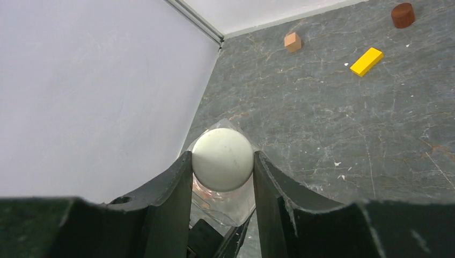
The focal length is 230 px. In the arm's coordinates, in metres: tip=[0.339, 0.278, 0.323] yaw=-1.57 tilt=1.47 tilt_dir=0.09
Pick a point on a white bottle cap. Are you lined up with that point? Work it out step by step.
White bottle cap: at (222, 159)
Going straight down, the gripper lands at: (223, 155)
Error right in the picture ≈ 0.006 m
Error up in the picture ≈ -0.007 m
Picture right, in the arm's axes = (cos(yaw), sin(yaw)) = (cos(-1.57), sin(-1.57)) = (0.001, -1.000)
Picture up, in the arm's axes = (-sin(yaw), cos(yaw)) = (1.000, 0.001)
Move = error right × picture right + error up × picture up = 0.006 × (0.001, -1.000) + (-0.007) × (1.000, 0.001) = (-0.007, -0.006) m
Goal = tip + move = (0.339, 0.278) + (-0.007, -0.006) = (0.332, 0.272) m
Length of the move = √((-0.007)² + (-0.006)²) = 0.009 m
Lined up (within 0.02 m)? 0.009 < 0.02, so yes
